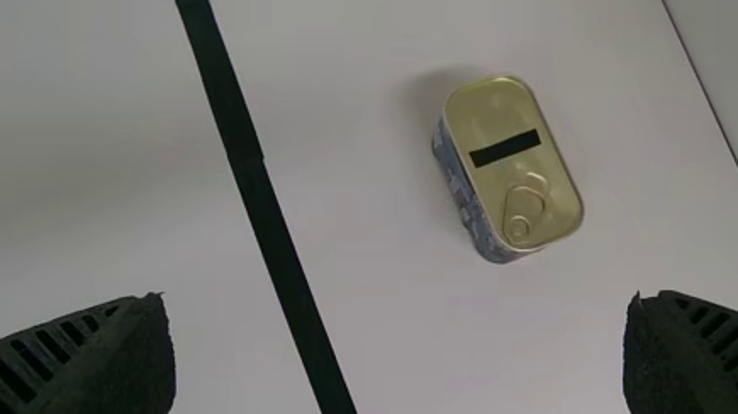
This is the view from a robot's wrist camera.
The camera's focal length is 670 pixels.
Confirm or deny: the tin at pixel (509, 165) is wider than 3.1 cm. Yes.
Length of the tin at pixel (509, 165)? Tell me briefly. Somewhere around 10.2 cm.
